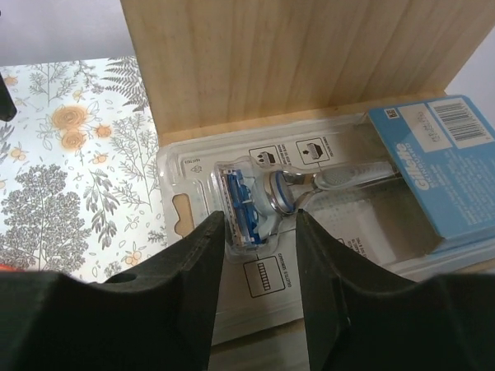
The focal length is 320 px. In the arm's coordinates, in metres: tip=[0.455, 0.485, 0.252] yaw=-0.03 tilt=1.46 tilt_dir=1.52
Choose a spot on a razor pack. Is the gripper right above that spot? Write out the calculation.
Razor pack: pixel (330, 197)
Spot straight below the gripper: (260, 220)
Offset right in the picture ≈ 0.037 m
Offset up in the picture ≈ 0.018 m
Picture right, in the arm's axes = (cos(yaw), sin(yaw)) = (cos(-0.03), sin(-0.03)) = (1.000, -0.030)
Picture up, in the arm's axes = (-sin(yaw), cos(yaw)) = (0.030, 1.000)
Move = offset right × picture right + offset up × picture up = 0.037 × (1.000, -0.030) + 0.018 × (0.030, 1.000) = (0.038, 0.017) m
New position = tip + move = (0.455, 0.485) + (0.038, 0.017) = (0.493, 0.502) m
Distance to move = √(0.038² + 0.017²) = 0.042 m
Lined up (within 0.02 m)? 0.042 ≥ 0.02, so no
